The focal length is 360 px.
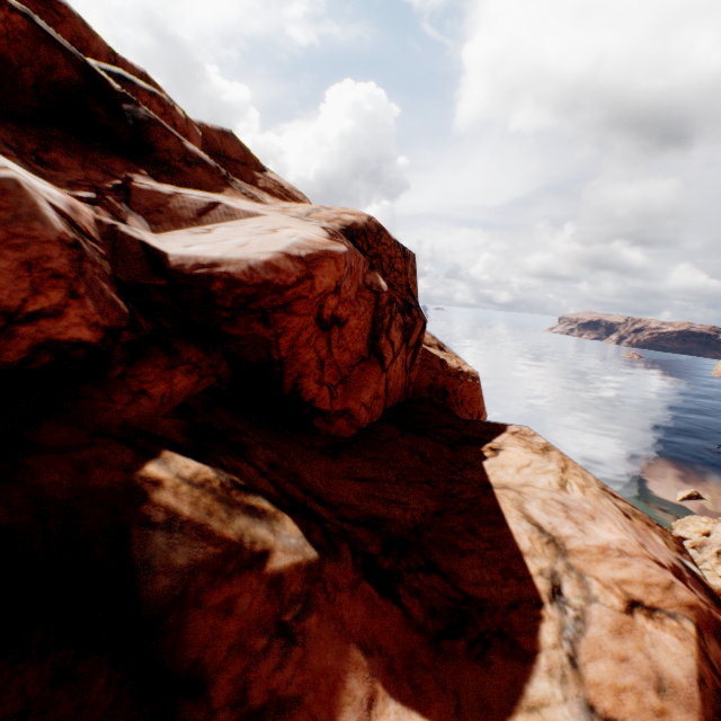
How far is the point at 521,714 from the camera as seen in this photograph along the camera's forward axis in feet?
18.2

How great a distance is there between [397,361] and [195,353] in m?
7.86

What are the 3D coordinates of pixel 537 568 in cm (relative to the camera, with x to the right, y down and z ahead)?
(371, 435, 754)

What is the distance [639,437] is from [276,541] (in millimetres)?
71164

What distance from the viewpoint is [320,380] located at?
407 inches

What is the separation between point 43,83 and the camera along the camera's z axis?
11.4 meters

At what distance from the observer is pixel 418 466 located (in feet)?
33.9

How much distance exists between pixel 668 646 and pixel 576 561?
173 centimetres

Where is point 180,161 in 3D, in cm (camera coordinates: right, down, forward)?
(-699, -773, 1402)

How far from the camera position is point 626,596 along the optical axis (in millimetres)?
7023

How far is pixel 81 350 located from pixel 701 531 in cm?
4430

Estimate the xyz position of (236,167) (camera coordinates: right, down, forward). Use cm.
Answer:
(-847, -1315, 2453)

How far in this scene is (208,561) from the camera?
5.03 metres

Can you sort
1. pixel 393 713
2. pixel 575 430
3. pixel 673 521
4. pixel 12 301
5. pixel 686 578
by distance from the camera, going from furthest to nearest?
pixel 575 430
pixel 673 521
pixel 686 578
pixel 12 301
pixel 393 713

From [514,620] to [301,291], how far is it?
26.2ft

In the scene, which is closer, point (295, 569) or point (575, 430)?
point (295, 569)

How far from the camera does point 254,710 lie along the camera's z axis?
4.64 meters

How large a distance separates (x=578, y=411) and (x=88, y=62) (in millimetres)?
79833

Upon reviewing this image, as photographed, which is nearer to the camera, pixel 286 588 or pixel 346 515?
pixel 286 588

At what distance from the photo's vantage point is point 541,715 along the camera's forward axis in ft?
18.2

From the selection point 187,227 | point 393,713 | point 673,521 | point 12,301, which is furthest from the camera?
point 673,521

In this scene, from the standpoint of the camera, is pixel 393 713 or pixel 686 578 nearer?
pixel 393 713

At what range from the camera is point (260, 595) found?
17.1 ft
